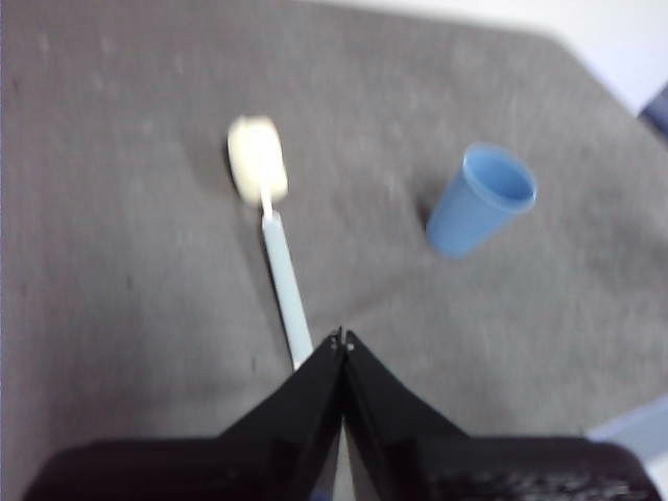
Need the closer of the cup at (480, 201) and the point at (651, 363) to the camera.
the cup at (480, 201)
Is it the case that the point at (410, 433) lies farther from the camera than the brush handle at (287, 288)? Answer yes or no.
no
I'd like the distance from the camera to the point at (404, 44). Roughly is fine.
roughly 79 centimeters
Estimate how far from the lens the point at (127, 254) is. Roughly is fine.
roughly 40 centimeters
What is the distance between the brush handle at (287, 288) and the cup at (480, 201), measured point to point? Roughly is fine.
roughly 20 centimeters
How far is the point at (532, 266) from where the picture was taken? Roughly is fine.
roughly 57 centimeters
